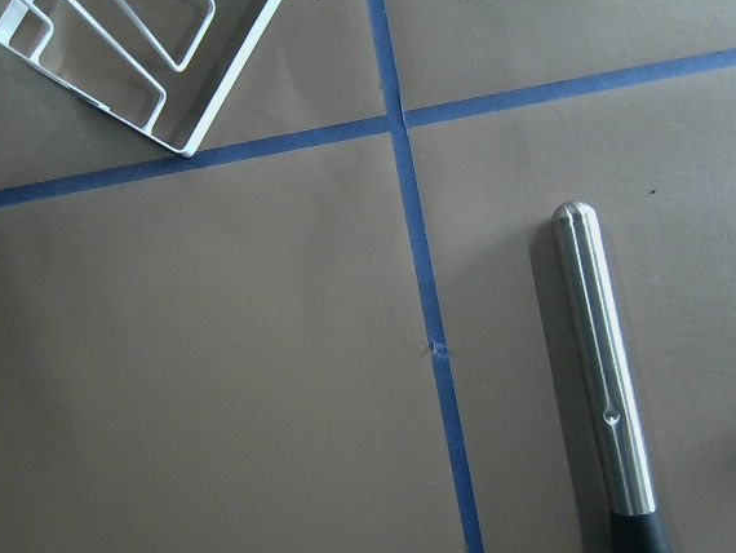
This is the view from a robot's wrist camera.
In the real scene, the spot at pixel column 213, row 332 and the spot at pixel column 731, row 353 are separated by 298 mm, point to point.
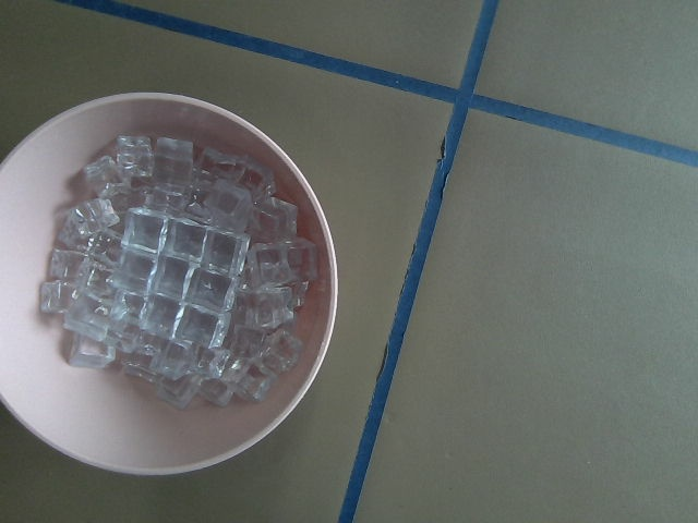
In the real scene, the spot at pixel column 82, row 17 and the spot at pixel column 345, row 415 are separated by 339 mm, point to point.
